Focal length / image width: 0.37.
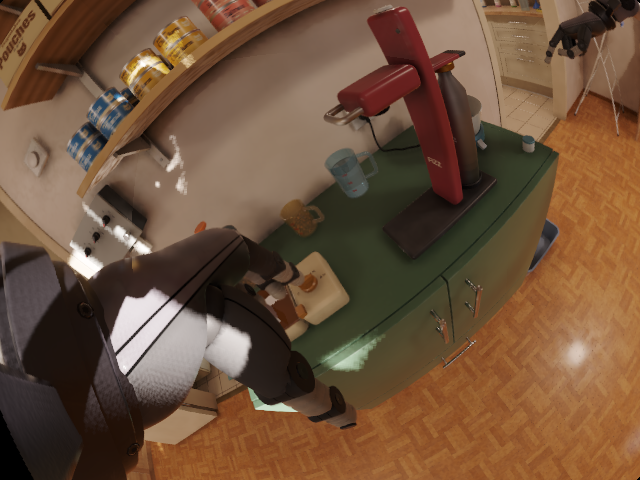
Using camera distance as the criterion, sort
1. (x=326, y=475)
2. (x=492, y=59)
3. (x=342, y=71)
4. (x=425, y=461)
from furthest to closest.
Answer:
(x=326, y=475) → (x=425, y=461) → (x=492, y=59) → (x=342, y=71)

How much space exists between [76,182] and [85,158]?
25.7 cm

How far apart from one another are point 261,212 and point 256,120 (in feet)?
0.854

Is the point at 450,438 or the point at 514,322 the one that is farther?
the point at 514,322

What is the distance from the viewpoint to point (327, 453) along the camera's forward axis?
87.7 cm

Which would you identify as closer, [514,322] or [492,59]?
[492,59]

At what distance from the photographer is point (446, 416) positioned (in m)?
0.748

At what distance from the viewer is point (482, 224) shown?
38.0 cm

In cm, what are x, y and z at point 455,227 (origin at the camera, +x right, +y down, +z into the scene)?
(26.1, -2.4, 41.1)

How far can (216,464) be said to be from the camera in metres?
1.039

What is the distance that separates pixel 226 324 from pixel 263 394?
0.038 m

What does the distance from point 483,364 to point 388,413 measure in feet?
1.621

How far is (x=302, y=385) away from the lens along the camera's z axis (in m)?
0.084

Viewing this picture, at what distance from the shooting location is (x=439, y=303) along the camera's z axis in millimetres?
407

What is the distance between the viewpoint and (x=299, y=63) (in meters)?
0.473

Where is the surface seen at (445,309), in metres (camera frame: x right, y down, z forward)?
(0.265, 0.147, 0.445)

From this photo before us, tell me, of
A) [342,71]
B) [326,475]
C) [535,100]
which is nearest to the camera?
[342,71]

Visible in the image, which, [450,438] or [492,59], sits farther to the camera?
[450,438]

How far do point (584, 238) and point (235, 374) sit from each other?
1.627 m

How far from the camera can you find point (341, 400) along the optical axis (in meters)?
0.105

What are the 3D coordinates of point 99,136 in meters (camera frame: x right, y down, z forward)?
(-0.403, -0.189, 0.276)

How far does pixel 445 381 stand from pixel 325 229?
0.905 m

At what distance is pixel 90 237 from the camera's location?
16.55 inches
